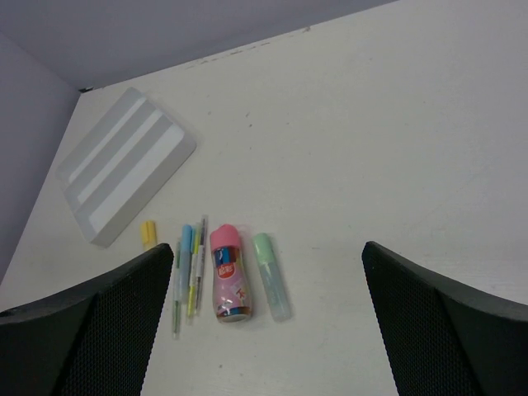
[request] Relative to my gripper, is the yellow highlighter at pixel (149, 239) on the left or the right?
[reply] Left
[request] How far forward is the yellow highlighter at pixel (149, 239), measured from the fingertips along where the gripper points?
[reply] 0.216m
